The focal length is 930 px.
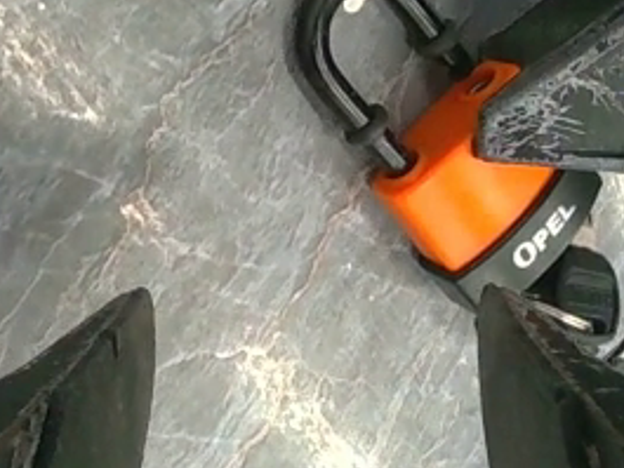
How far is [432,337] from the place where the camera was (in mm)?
234

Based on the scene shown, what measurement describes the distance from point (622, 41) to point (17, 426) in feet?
0.422

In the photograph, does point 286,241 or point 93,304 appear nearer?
point 93,304

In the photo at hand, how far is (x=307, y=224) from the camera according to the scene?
200 millimetres

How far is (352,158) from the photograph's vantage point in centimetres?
20.3

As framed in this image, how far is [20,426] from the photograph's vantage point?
0.303 feet

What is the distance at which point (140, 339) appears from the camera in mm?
138

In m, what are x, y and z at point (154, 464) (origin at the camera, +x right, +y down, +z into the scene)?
(-0.033, 0.048, 0.194)

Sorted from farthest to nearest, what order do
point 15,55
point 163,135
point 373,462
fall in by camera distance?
point 373,462 → point 163,135 → point 15,55

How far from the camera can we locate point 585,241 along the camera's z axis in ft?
0.857

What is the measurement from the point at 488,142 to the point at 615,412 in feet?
0.330

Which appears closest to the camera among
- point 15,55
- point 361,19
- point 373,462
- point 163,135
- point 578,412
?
point 578,412

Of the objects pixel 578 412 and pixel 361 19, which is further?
pixel 361 19

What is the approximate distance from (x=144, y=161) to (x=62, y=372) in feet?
0.239

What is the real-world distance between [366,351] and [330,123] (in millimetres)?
58

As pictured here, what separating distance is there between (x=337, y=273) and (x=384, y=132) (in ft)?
0.113

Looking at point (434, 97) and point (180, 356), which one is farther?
point (434, 97)

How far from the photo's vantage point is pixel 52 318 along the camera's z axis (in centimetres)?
17.1

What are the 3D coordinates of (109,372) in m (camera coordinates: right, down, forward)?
(-0.026, 0.018, 0.119)

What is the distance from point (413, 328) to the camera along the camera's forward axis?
0.751ft

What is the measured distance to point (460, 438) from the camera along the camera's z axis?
252 mm

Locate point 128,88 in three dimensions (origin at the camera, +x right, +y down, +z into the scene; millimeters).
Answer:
(-33, -27, 168)
